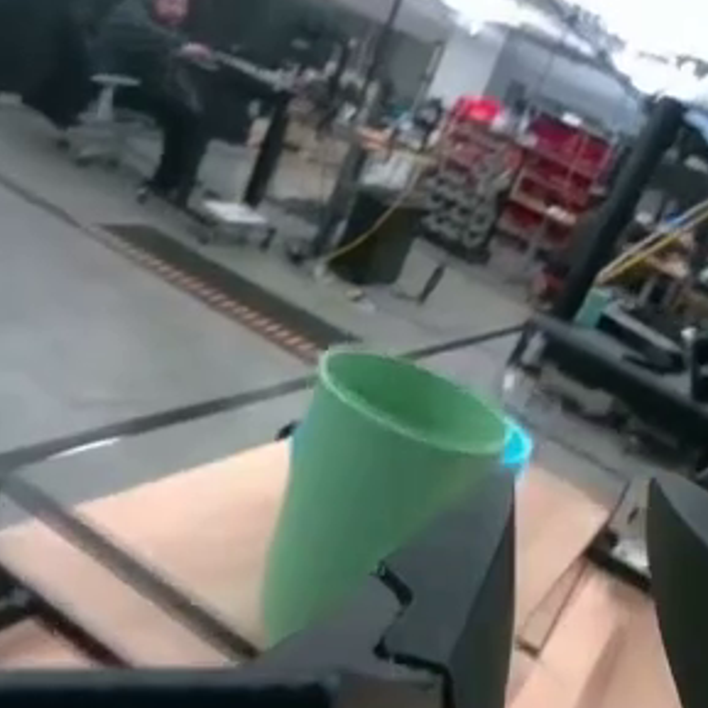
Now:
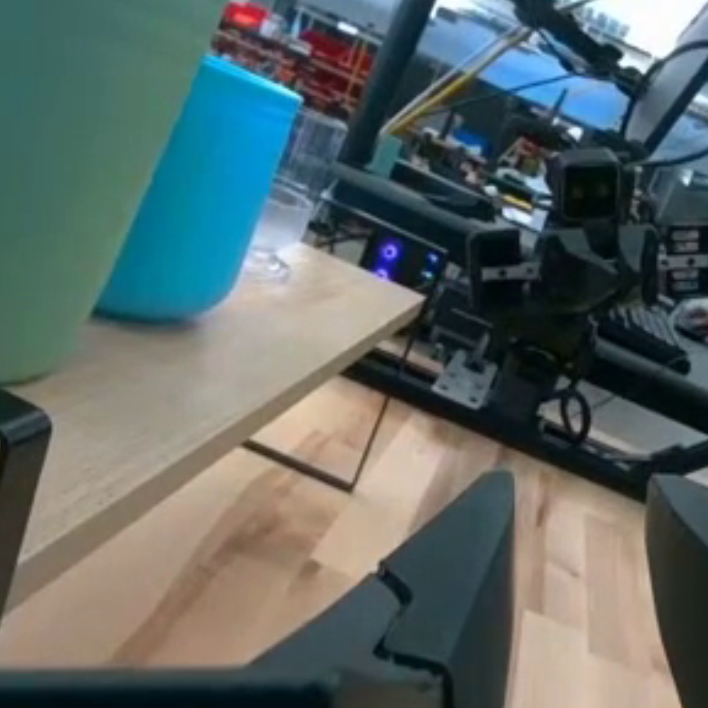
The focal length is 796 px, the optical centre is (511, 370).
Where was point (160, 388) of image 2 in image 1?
hidden
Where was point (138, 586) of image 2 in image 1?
out of view
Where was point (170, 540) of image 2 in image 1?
hidden
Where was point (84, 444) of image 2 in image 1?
out of view
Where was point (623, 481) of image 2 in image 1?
out of view
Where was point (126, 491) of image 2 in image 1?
out of view
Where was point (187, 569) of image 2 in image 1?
out of view
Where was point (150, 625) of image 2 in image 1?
out of view
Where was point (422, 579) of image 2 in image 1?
on the gripper
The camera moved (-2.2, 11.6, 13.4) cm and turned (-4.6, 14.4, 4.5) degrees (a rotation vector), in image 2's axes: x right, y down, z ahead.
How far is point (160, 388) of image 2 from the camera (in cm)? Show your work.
Same point in image 1: hidden, so can't triangulate
Depth ≈ 24.6 cm
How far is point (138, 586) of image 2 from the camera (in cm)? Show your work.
Same point in image 1: out of view, so can't triangulate
Depth ≈ 40.9 cm
